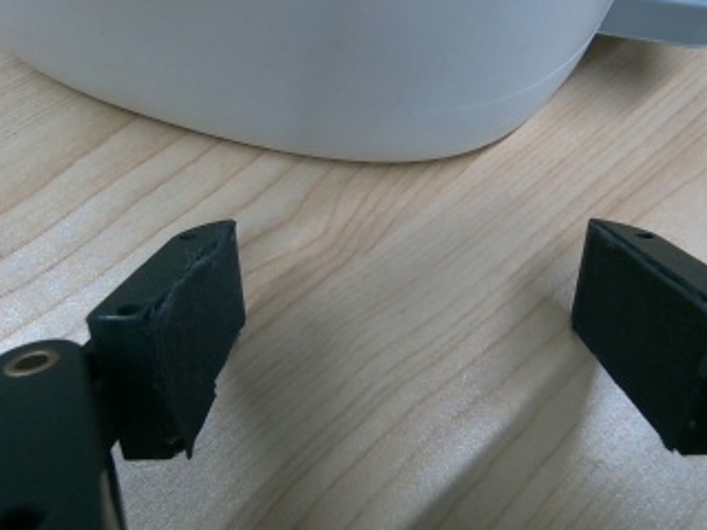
the spot at pixel (641, 49) distance from viewpoint	13.7 centimeters
Distance (the spot at pixel (537, 482), the spot at pixel (469, 336))	3.1 centimeters
range delta the spot at pixel (58, 246) minus the spot at pixel (650, 297)	4.3 centimeters
camera depth of the spot at pixel (454, 305)	10.6 centimeters
distance from camera to the spot at pixel (535, 447)	9.2 centimeters
distance camera to the spot at pixel (469, 336)	10.2 centimeters
distance the spot at pixel (454, 305) to the spot at pixel (641, 49)	10.2 centimeters
